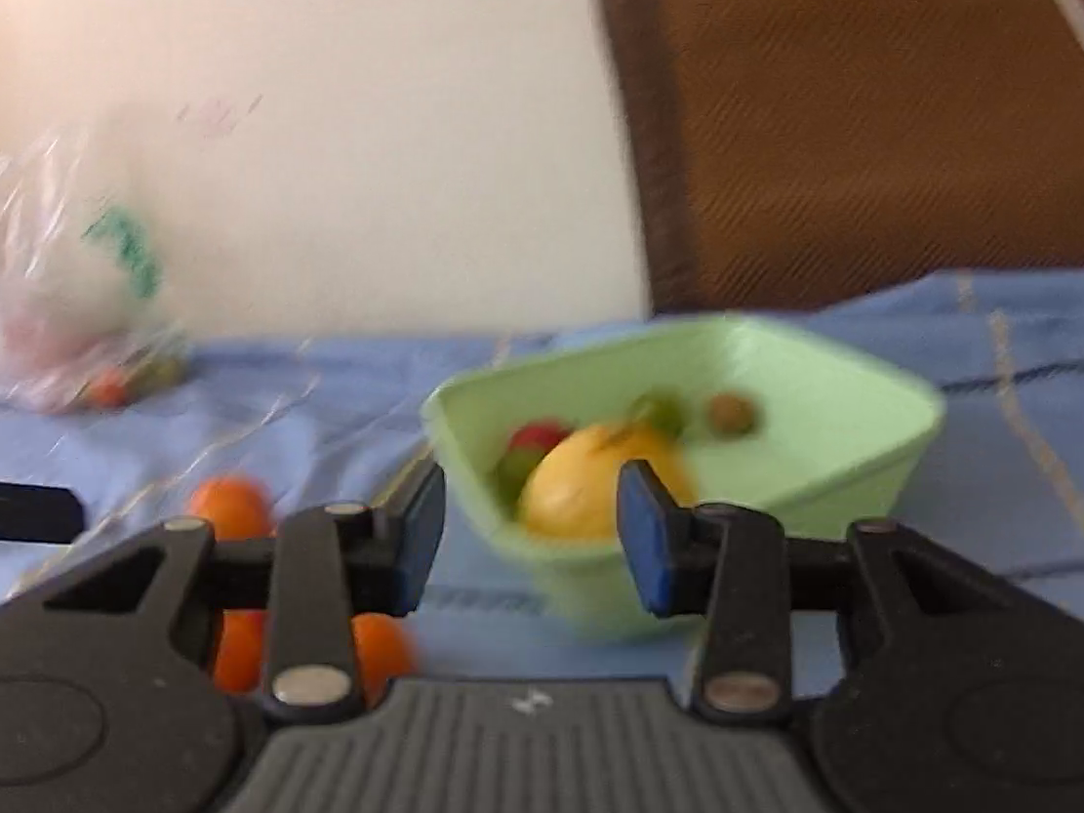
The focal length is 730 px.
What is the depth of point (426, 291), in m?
0.54
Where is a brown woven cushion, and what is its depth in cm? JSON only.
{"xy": [860, 95], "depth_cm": 38.3}
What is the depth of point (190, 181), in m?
0.57
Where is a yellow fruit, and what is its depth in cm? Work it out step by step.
Location: (572, 491)
Edge pixels: (520, 518), (676, 447)
Size in pixels = √((676 − 520)² + (518 − 447)²) = 171 px
True size ≈ 6.0 cm
Distance = focal length × true size ÷ size in pixels = 730 × 6.0 ÷ 171 = 25.6 cm
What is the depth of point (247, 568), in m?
0.08
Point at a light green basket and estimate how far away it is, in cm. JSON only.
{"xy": [848, 426], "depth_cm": 28.8}
